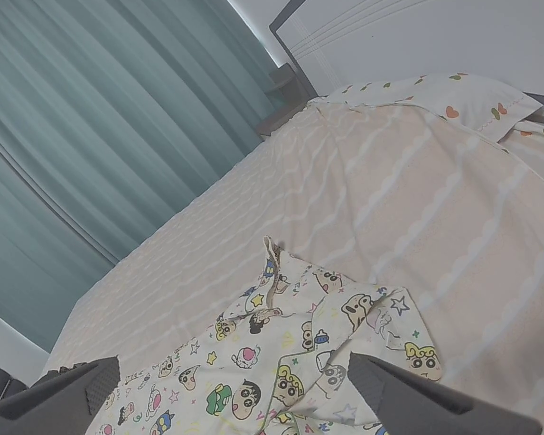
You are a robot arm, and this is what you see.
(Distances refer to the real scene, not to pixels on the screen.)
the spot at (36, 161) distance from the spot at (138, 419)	174.3 cm
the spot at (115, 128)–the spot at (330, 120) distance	134.2 cm
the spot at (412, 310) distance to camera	25.7 cm
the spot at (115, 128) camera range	128.6 cm
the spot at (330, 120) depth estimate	57.9 cm
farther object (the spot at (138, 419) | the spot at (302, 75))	the spot at (302, 75)
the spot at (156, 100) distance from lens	130.8 cm
